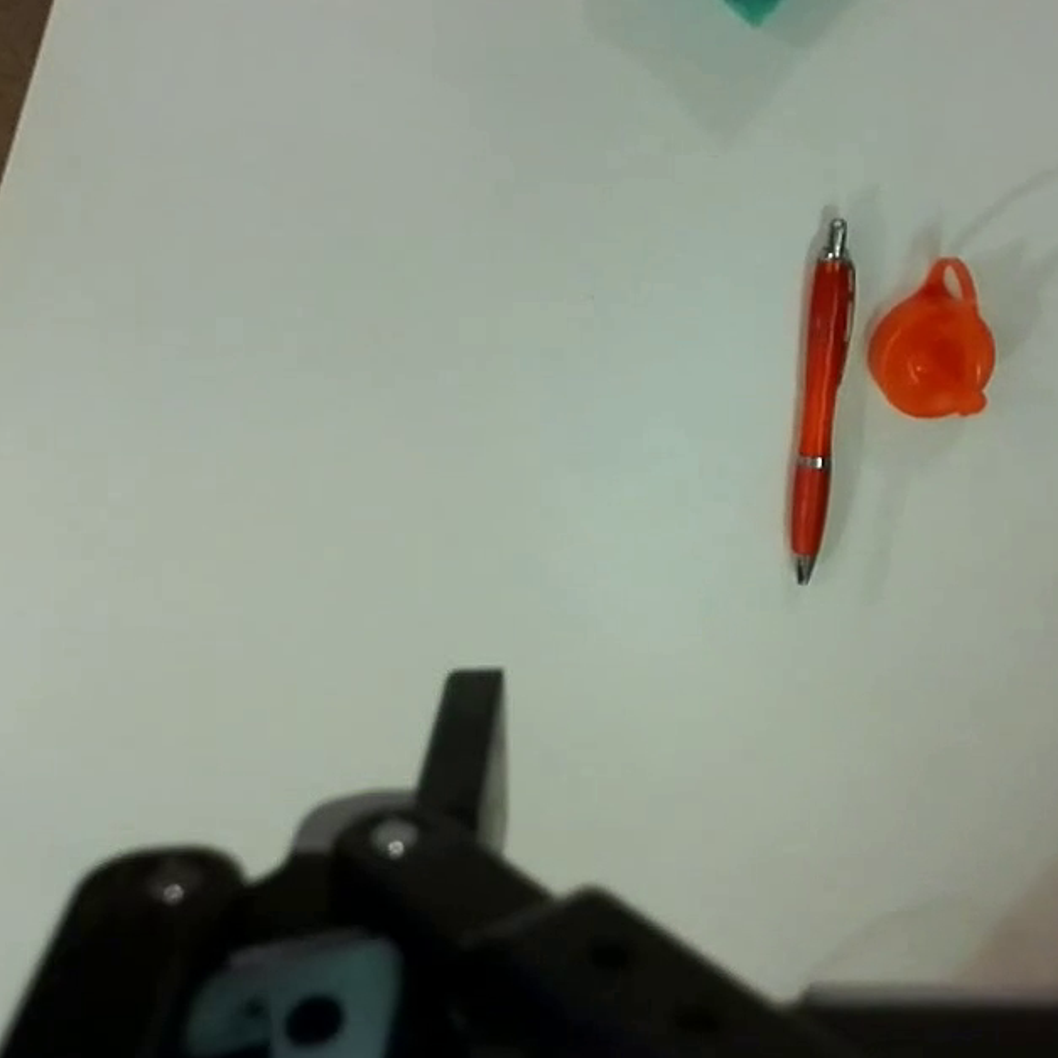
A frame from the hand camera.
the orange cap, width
About 0.04 metres, judging by the image.

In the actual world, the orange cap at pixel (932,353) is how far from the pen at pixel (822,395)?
Somewhere around 0.04 metres.

